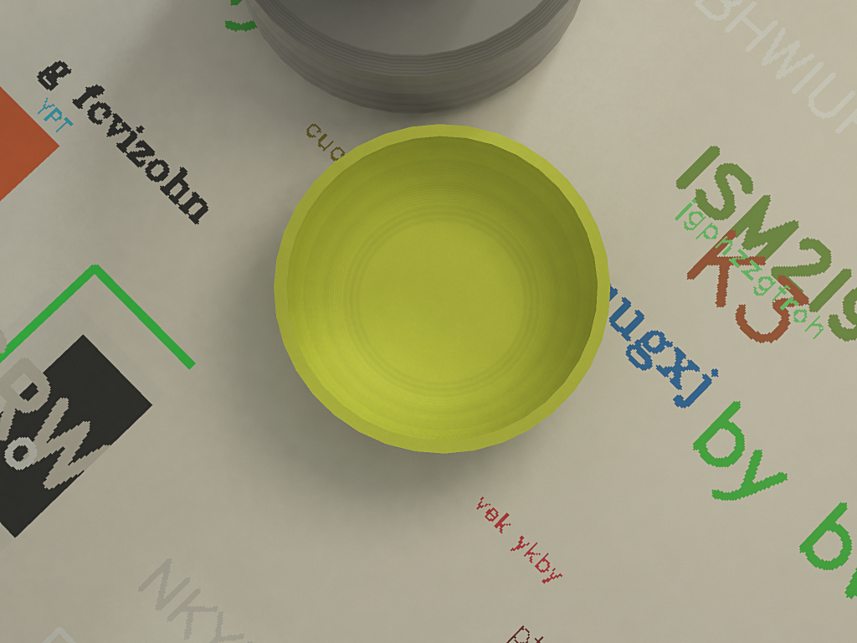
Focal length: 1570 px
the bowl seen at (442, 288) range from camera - 0.39 m
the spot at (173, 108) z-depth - 0.40 m
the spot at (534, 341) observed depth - 0.38 m
